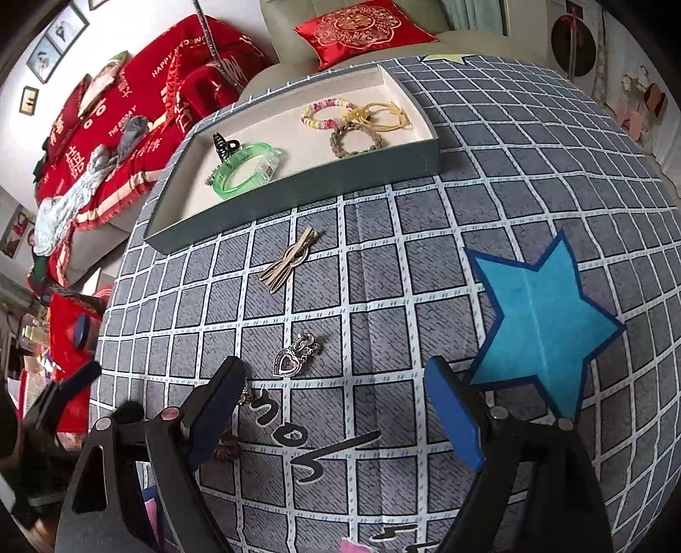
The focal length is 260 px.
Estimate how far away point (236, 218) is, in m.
0.21
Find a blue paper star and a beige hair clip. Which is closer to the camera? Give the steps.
Blue paper star: pixel (541, 323), depth ≈ 11.9 cm
Beige hair clip: pixel (292, 260), depth ≈ 18.9 cm
Comparison: 11.9 < 18.9
Closer to the camera: blue paper star
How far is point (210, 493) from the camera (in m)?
0.13
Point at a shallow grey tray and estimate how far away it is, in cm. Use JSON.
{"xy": [298, 194], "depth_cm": 19.6}
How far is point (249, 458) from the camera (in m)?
0.14
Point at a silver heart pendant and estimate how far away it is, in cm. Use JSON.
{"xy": [294, 355], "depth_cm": 15.5}
